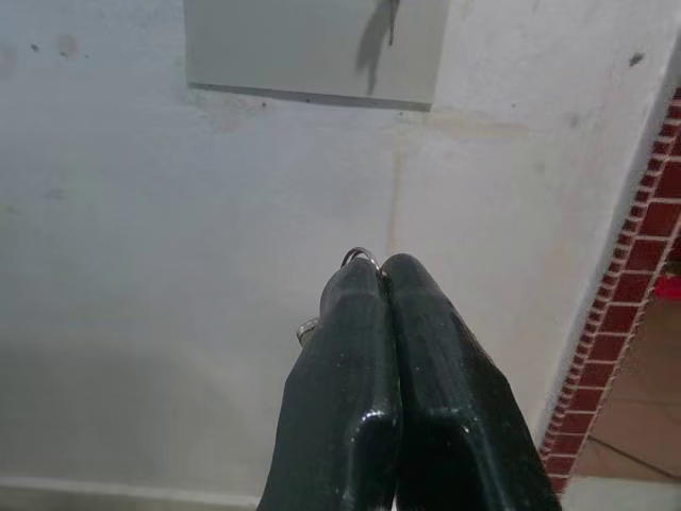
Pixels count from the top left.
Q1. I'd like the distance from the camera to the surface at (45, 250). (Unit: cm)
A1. The surface at (45, 250) sits about 60.6 cm away.

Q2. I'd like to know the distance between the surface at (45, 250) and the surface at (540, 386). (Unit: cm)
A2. Close to 75.8 cm.

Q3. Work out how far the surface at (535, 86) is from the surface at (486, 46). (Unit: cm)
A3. Straight line: 7.5 cm.

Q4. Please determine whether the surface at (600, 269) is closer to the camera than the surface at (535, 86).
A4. no

